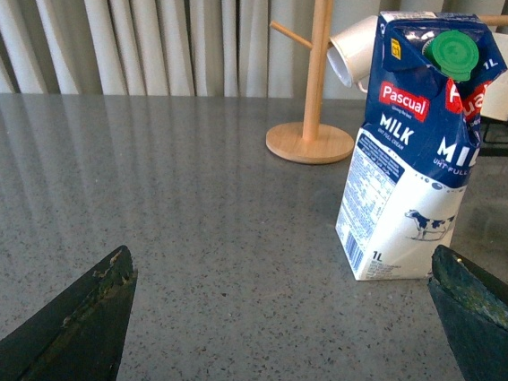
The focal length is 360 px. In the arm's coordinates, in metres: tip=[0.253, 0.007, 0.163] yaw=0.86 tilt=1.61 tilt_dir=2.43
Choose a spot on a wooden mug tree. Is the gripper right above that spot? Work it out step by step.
Wooden mug tree: pixel (310, 142)
Spot straight below the gripper: below the image
Offset right in the image ~ 0.092 m
Offset up in the image ~ 0.397 m
Image right, in the arm's axes = (cos(yaw), sin(yaw)) = (cos(0.86), sin(0.86)) = (0.652, 0.758)
Image up, in the arm's axes = (-sin(yaw), cos(yaw)) = (-0.758, 0.652)
Move = offset right * image right + offset up * image up = 0.092 * (0.652, 0.758) + 0.397 * (-0.758, 0.652) = (-0.241, 0.329) m
Target = tip + move = (0.253, 0.007) + (-0.241, 0.329) = (0.012, 0.336) m
Distance to move = sqrt((-0.241)**2 + 0.329**2) = 0.408 m
Lined up (within 0.02 m)? 0.408 >= 0.02, so no
